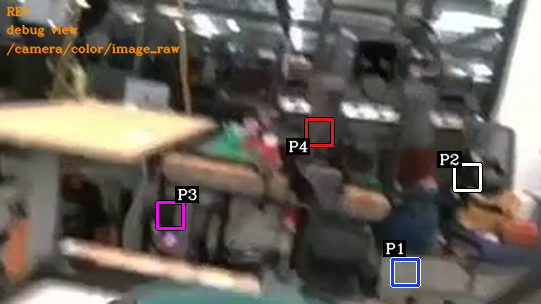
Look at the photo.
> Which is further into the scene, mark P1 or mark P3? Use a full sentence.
As for mark P1 and mark P3, the farther away is mark P1.
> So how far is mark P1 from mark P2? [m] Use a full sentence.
The 3D distance between mark P1 and mark P2 comes to 1.54 meters.
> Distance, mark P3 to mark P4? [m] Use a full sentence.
The actual distance between mark P3 and mark P4 is close to 2.05 meters.
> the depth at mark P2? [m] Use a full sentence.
The distance from the camera to mark P2 is 2.12 meters.
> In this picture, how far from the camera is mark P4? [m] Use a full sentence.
Mark P4 has a depth from the camera of 0.64 meters.
